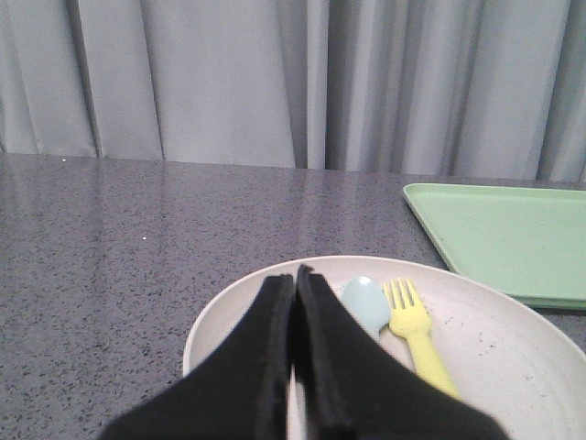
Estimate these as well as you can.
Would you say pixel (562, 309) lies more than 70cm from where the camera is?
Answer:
no
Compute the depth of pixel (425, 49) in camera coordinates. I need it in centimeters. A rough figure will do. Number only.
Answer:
61
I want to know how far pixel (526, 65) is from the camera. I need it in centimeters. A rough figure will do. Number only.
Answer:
61
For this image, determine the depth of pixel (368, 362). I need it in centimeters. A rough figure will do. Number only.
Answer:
7
